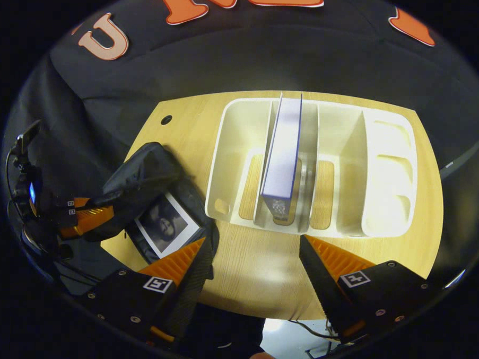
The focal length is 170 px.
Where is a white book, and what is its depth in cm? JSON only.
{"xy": [281, 160], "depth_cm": 16.6}
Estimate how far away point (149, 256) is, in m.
0.36
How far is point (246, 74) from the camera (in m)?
0.44
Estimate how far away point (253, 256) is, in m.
0.32
